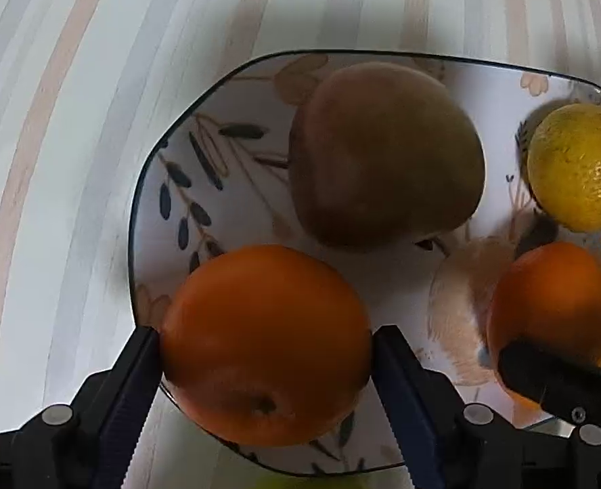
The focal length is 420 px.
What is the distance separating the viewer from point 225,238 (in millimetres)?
152

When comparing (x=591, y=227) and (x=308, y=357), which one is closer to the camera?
(x=308, y=357)

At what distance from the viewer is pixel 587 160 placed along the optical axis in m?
0.13

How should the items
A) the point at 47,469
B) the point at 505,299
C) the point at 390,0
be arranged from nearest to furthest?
1. the point at 47,469
2. the point at 505,299
3. the point at 390,0

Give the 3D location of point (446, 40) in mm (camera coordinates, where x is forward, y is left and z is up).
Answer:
(183, -76, 101)

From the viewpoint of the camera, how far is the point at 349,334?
10.5 cm

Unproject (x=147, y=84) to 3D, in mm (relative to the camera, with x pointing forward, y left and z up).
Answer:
(160, 65, 68)

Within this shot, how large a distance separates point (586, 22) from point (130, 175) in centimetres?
29.7

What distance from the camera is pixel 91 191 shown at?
0.15m

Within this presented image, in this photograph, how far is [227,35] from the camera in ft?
0.54

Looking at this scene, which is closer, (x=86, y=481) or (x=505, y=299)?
(x=86, y=481)

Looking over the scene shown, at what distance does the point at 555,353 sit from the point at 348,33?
15.7cm

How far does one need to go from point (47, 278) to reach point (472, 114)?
0.643ft

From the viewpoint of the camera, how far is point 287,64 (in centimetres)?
14.2

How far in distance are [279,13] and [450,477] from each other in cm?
18.6

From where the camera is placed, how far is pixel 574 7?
20.2cm

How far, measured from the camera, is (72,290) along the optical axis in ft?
0.50

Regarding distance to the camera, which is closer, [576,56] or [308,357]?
[308,357]

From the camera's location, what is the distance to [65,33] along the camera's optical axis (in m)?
0.15

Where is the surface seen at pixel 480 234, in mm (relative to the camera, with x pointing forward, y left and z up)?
(172, -79, 4)

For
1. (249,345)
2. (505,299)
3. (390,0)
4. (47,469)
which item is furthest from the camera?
(390,0)

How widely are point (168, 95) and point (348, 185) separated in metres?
0.10

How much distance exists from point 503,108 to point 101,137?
17.9 cm
